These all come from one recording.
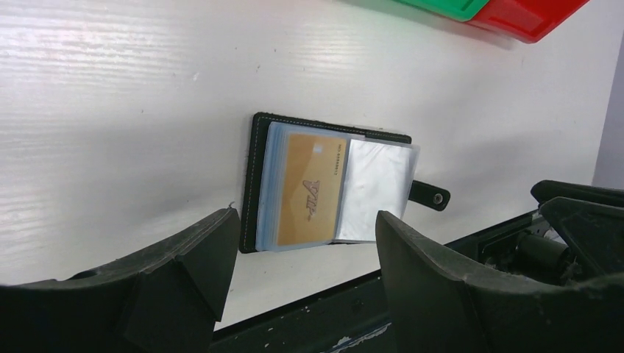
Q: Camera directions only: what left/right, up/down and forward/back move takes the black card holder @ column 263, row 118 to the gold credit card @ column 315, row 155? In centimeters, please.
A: Right 3.7 centimeters / down 2.4 centimeters / forward 2.1 centimeters
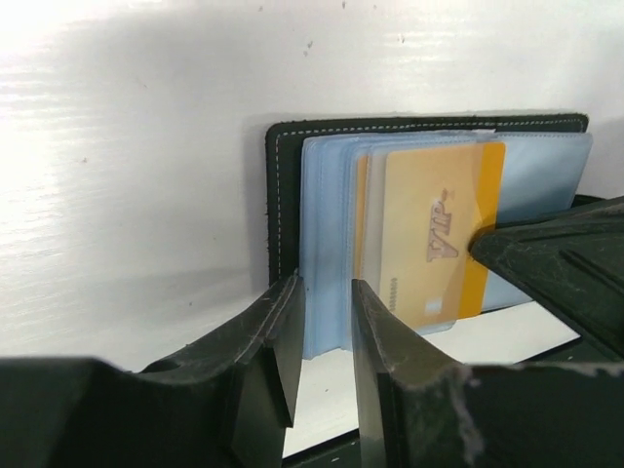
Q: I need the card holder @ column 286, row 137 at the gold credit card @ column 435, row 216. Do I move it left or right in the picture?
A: Right
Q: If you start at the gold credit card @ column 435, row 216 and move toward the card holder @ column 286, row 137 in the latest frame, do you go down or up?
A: Up
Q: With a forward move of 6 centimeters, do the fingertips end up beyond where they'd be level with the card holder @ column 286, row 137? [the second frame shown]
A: Yes
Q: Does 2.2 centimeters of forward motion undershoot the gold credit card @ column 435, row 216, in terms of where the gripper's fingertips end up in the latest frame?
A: Yes
